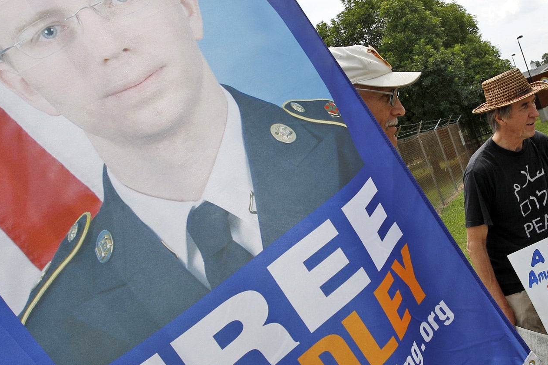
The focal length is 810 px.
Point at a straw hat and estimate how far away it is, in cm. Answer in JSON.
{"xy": [506, 90], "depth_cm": 314.6}
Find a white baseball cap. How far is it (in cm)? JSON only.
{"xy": [371, 68], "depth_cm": 259.2}
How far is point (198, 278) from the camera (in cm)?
164.8
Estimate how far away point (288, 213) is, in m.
1.715
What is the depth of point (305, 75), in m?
1.779
